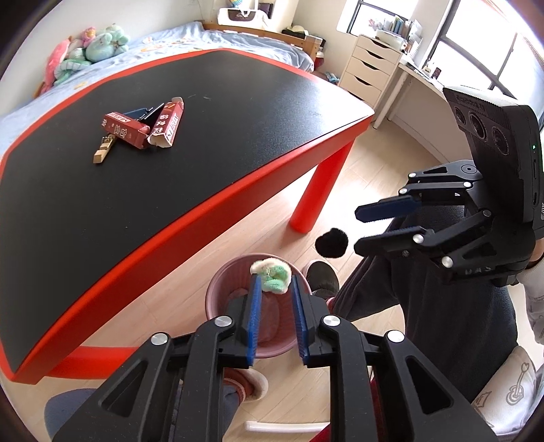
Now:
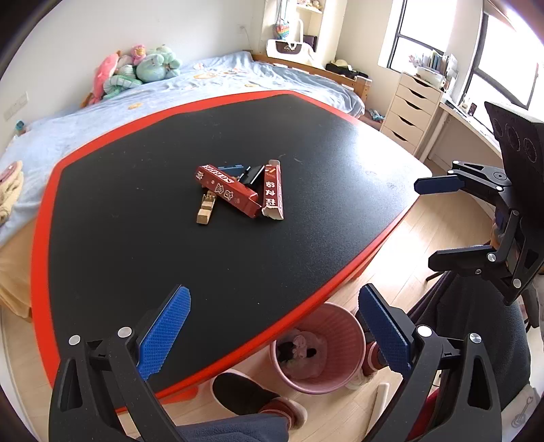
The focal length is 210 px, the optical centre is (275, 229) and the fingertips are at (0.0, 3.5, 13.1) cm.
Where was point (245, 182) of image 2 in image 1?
[141, 119]
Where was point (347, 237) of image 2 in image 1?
[241, 157]
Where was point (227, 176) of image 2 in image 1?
[126, 117]
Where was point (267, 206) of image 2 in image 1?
[153, 134]
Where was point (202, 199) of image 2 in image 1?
[102, 142]
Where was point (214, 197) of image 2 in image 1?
[112, 138]
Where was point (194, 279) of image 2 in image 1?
[73, 216]
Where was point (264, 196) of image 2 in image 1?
[154, 126]
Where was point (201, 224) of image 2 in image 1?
[97, 163]
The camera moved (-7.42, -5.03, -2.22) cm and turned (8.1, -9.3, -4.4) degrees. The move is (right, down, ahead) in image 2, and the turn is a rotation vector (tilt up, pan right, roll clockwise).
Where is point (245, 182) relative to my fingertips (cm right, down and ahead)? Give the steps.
Same point in image 1: (141, 119)
Lens distortion: too large to triangulate
Estimated depth ≈ 23.1 cm
Right of the camera = (x - centre x) × depth / focal length = (245 - 275) × 23.1 / 210 = -3.3 cm
Down from the camera = (y - centre y) × depth / focal length = (182 - 229) × 23.1 / 210 = -5.2 cm
Offset = (right, down, depth) - fingertips = (-3.3, -5.2, 23.1) - (0.0, 3.5, 13.1) = (-3.3, -8.7, 10.0) cm
Between the fingers? no
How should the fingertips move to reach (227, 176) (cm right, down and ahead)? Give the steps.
Same point in image 1: (126, 117)
Lens distortion: too large to triangulate
Estimated depth ≈ 23.3 cm
Right of the camera ≈ -5.5 cm
Down from the camera ≈ -6.2 cm
Offset = (right, down, depth) - fingertips = (-5.5, -6.2, 23.3) - (0.0, 3.5, 13.1) = (-5.5, -9.7, 10.2) cm
Between the fingers? no
